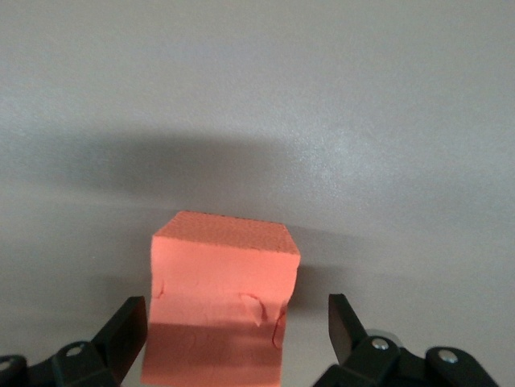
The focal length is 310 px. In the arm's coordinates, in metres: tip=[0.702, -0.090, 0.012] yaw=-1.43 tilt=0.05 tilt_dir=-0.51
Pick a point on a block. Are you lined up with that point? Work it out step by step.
Block: pixel (219, 306)
Where the gripper would land: (239, 308)
Gap right in the image ≈ -0.007 m
Gap up in the image ≈ 0.016 m
Image right, in the arm's axes = (cos(yaw), sin(yaw)) = (cos(-1.43), sin(-1.43)) = (0.140, -0.990)
Image up, in the arm's axes = (-sin(yaw), cos(yaw)) = (0.990, 0.140)
Move = gap right * image right + gap up * image up = -0.007 * (0.140, -0.990) + 0.016 * (0.990, 0.140) = (0.015, 0.009) m
Target = tip + move = (0.702, -0.090) + (0.015, 0.009) = (0.717, -0.081) m
Length of the move = sqrt(0.015^2 + 0.009^2) = 0.017 m
Lined up (within 0.02 m)? 0.017 < 0.02, so yes
